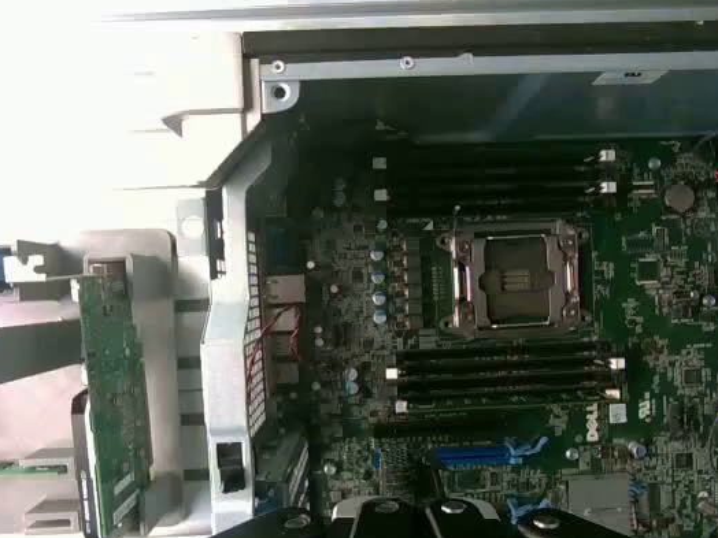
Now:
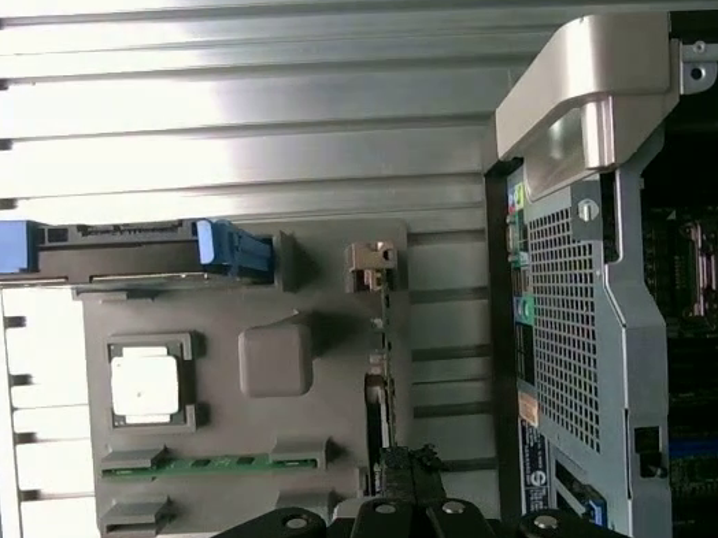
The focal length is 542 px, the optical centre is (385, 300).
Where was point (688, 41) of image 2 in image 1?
[266, 61]
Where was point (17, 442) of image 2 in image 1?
out of view
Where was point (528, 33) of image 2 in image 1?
hidden
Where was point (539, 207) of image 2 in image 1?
hidden
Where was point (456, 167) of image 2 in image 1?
hidden
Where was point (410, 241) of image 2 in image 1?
hidden
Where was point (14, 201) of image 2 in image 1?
out of view
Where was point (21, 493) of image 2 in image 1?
out of view
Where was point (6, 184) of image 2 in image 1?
out of view
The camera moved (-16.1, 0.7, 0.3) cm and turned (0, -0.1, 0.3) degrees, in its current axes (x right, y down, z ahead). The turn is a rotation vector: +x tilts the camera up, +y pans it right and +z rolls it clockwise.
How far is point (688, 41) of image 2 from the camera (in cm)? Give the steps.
Match in image 1: (266, 61)
Lens distortion: small
Corrected for the turn = (266, 61) rotated by (0, 0.1, -0.3) degrees = (266, 62)
Disparity in x = 266 - 688 = -422 px
Pixels from centre = 266 - 385 = -119 px
Depth = (focal length * move right - pixels from centre * move ahead) / disparity = (542 * (-16.1) - (-119) * 0.3) / (-422) = (-8726.2 - (-35.7)) / (-422) = -8690.5 / (-422) = 20.6 cm
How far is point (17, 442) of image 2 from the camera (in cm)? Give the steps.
Match in image 1: out of view, so can't triangulate
Depth ≈ 36.9 cm
